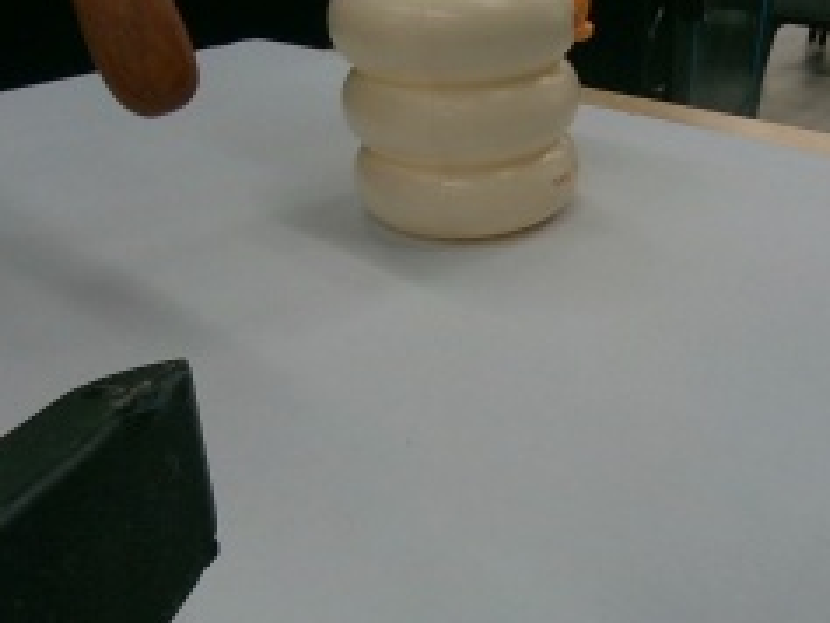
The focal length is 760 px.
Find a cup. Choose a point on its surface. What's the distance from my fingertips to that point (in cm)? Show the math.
Where the fingertips would meet: at (591, 443), depth ≈ 11.2 cm
Cup: at (460, 117), depth ≈ 29.7 cm
Forward = object depth − fingertip depth = 29.7 − 11.2 = 18.5 cm
Right of the fingertips ≈ -3.6 cm
Down from the fingertips ≈ -11.6 cm
Total distance = √(forward² + right² + down²) = √(18.5² + (-3.6)² + (-11.6)²) = 22.1 cm
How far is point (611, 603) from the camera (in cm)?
17.5
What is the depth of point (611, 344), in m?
0.264
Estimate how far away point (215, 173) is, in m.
0.407
